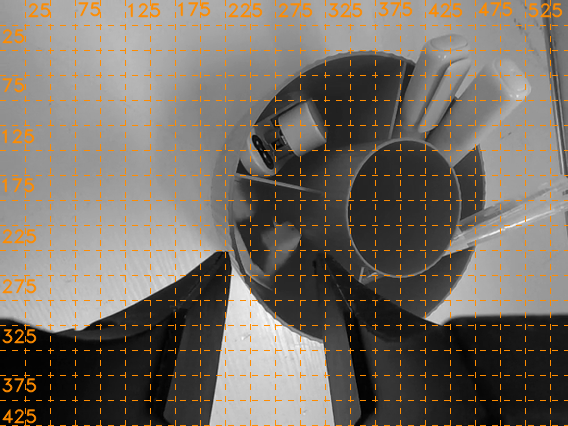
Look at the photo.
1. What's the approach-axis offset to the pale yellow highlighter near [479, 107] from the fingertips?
5.7 centimeters.
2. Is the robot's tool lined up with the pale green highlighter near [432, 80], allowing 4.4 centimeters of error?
No.
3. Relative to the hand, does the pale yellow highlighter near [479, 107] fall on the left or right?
Right.
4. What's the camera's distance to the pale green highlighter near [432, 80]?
15.8 centimeters.
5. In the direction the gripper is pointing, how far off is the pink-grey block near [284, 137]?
5.4 centimeters.
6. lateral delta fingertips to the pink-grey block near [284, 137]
Right by 0.5 centimeters.
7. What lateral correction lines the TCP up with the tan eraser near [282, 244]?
Right by 0.3 centimeters.
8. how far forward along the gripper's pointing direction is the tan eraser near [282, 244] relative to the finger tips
3.1 centimeters.
